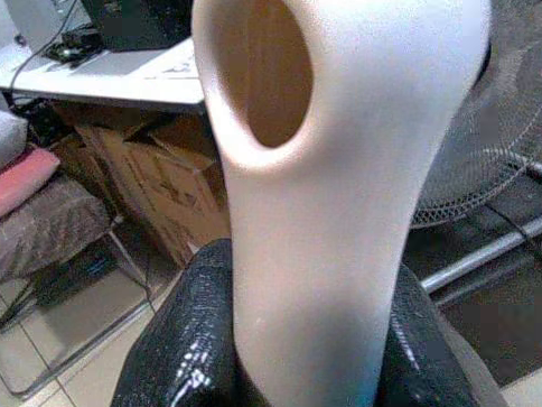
From this vantage point, how far off is point (243, 398)? Tell me briefly.
Answer: 0.065 m, roughly.
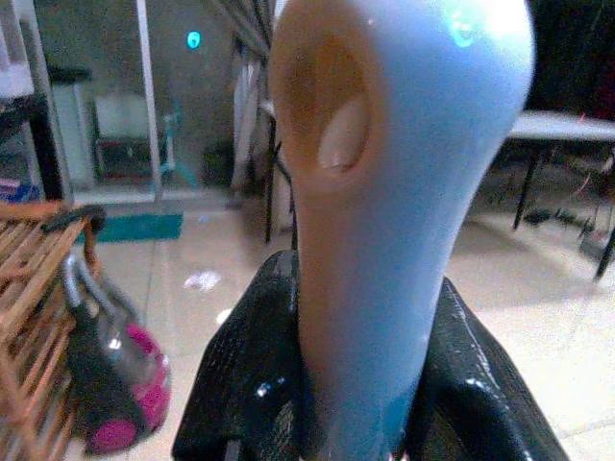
From this vantage point, how far off is point (64, 313)? Tell me briefly.
Answer: 0.958 m, roughly.
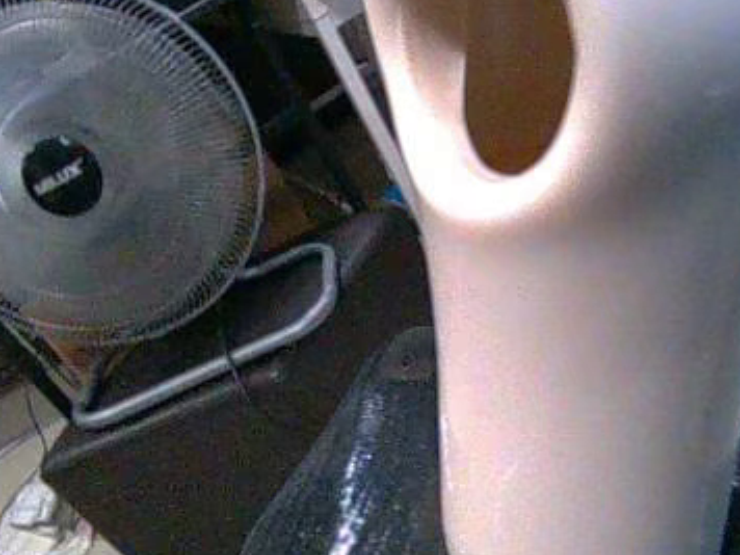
From this vantage point, how far off is point (19, 136)? Tell me briefly.
Answer: 1.088 m, roughly.
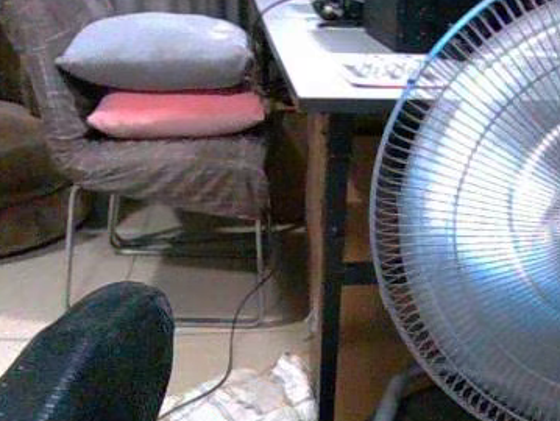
From this vantage point, how far off is point (108, 325)? Tell me briefly.
Answer: 0.083 m, roughly.
